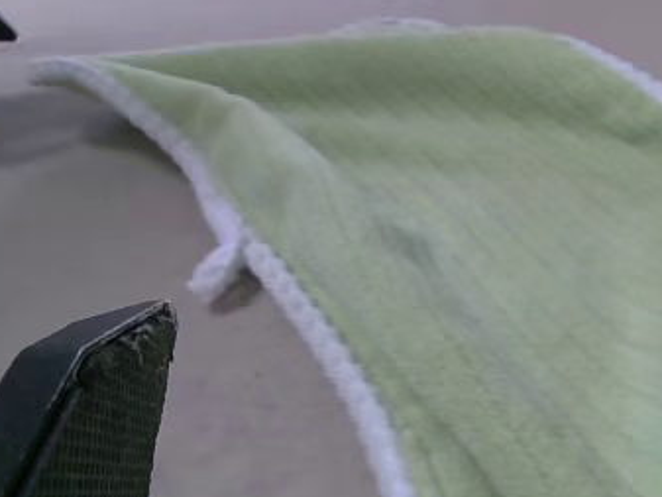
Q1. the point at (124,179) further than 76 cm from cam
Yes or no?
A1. no

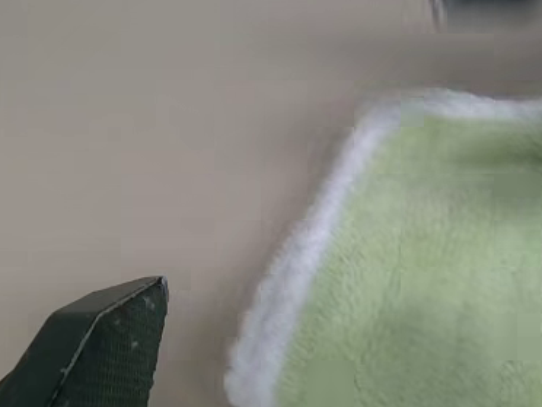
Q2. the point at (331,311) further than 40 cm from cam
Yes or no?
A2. no

